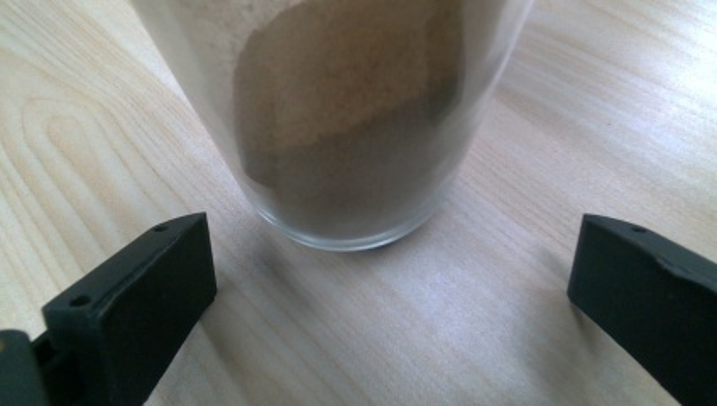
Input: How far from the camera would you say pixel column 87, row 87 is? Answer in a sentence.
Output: The camera is separated from pixel column 87, row 87 by 18.2 cm.
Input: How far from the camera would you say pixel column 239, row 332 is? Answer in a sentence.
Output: The camera is separated from pixel column 239, row 332 by 12.7 cm.
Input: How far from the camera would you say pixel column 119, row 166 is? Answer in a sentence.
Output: The camera is separated from pixel column 119, row 166 by 16.1 cm.
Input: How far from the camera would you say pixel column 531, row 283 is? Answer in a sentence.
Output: The camera is separated from pixel column 531, row 283 by 13.7 cm.
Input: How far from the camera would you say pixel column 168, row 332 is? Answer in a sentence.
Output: The camera is separated from pixel column 168, row 332 by 7.8 cm.
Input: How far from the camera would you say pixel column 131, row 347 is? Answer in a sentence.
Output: The camera is separated from pixel column 131, row 347 by 6.5 cm.
